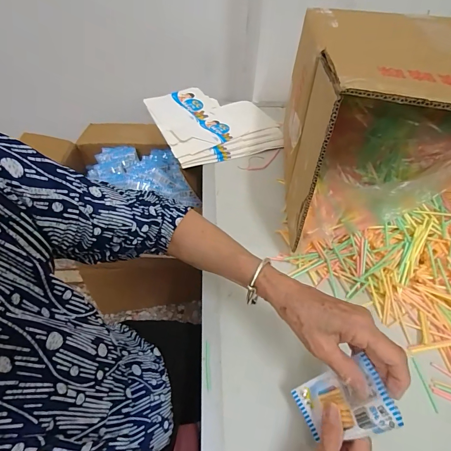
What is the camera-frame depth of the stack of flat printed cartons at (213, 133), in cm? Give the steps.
Edge pixels: (169, 147), (278, 123)
Physical span across the view ≈ 27.1 cm
Apparent span = √((278 − 169)² + (147 − 123)²) = 112 px
Focal length ≈ 310 px
Distance from the camera = focal length × physical span ÷ apparent span = 310 × 27.1 ÷ 112 = 75.0 cm
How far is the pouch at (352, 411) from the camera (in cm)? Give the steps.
Edge pixels: (309, 430), (385, 386)
Physical span across the view ≈ 8.8 cm
Apparent span = √((385 − 309)² + (430 − 386)²) = 88 px
Distance from the camera = focal length × physical span ÷ apparent span = 310 × 8.8 ÷ 88 = 31.0 cm
